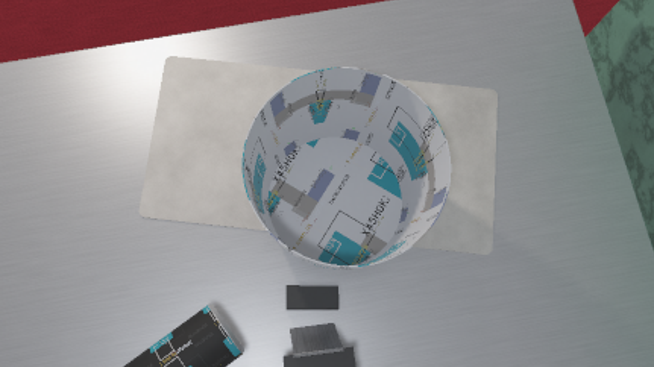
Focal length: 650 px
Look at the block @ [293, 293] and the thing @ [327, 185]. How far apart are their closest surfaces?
Approximately 1.9 centimeters
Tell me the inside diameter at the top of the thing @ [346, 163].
Approximately 20.0 centimeters
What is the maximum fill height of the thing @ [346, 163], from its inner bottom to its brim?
Approximately 15.3 centimeters
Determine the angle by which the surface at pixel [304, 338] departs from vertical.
Approximately 24°
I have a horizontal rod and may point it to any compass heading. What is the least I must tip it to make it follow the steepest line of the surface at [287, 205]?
Approximately 0°
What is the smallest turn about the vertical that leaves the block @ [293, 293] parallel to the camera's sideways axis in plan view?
Approximately 1°
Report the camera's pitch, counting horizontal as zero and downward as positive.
Approximately 74°
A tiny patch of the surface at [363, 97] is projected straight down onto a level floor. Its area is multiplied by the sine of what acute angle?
Approximately 7°
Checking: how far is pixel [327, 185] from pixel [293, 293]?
Approximately 13.7 centimeters
